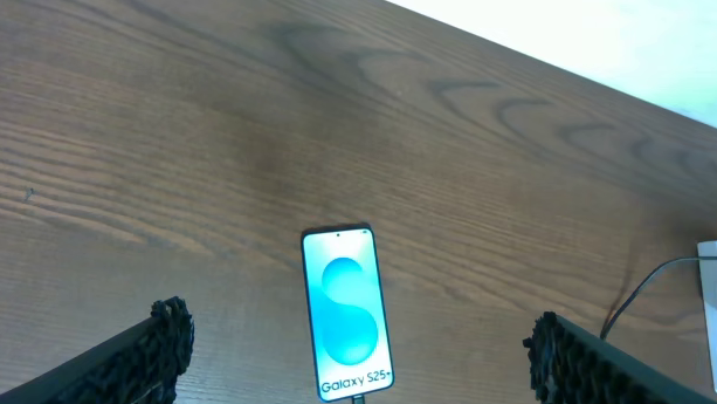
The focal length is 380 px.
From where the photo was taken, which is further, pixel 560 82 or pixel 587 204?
pixel 560 82

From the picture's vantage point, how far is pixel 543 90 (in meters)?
0.527

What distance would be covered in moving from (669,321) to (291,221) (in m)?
0.516

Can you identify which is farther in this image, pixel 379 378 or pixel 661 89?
pixel 661 89

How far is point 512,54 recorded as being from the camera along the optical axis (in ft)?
1.721

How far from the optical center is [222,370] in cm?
33.4

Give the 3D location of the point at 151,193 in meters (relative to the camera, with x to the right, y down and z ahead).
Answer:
(-0.191, -0.008, 0.350)

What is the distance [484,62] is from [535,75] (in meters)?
0.083

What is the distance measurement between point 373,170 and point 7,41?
0.361 m

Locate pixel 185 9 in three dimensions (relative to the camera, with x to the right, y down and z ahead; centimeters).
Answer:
(-18.3, -20.3, 39.9)

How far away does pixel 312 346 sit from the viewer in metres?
0.359

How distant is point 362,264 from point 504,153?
241 millimetres

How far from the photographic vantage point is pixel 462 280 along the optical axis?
0.423 m

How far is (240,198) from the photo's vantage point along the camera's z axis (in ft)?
1.222

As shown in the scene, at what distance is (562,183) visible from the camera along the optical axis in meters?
0.498

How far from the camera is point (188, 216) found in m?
0.355

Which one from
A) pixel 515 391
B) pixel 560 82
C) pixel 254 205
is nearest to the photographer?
pixel 254 205

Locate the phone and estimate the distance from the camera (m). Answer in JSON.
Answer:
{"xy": [347, 313], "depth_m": 0.368}
